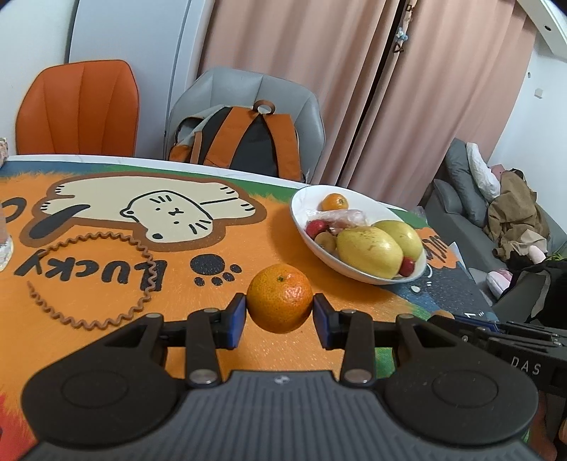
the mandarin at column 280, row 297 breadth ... 37 millimetres
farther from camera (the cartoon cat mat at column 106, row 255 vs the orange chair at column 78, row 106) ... the orange chair
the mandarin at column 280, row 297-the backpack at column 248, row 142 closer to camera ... the mandarin
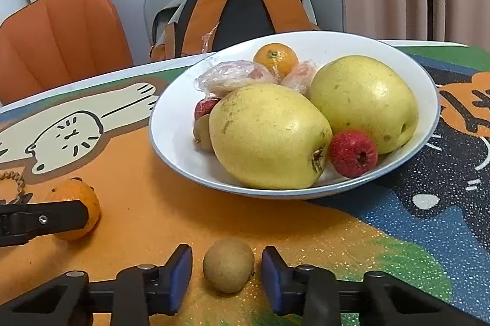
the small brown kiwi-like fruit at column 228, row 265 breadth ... 26 millimetres
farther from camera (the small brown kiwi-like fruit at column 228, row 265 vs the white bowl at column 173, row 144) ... the white bowl
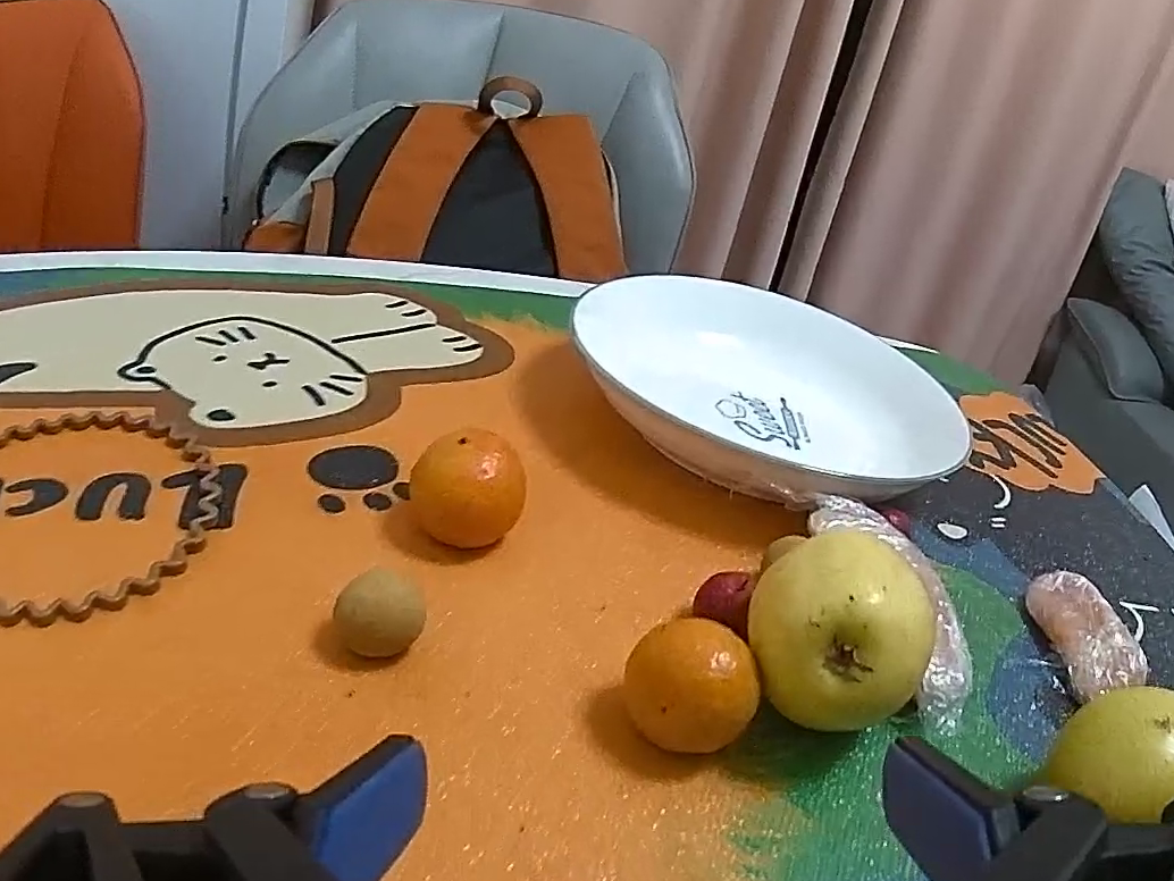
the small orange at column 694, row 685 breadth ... 39 millimetres
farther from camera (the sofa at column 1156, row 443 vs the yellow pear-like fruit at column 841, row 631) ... the sofa
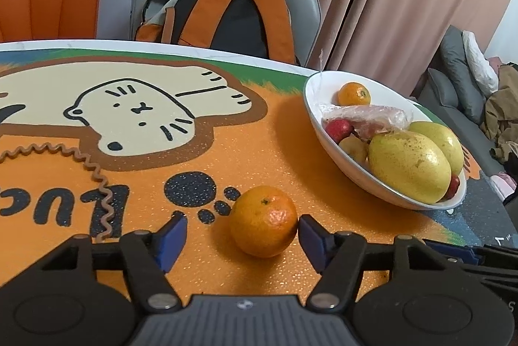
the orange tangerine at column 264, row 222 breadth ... 40 millimetres
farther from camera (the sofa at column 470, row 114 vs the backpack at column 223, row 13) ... the sofa
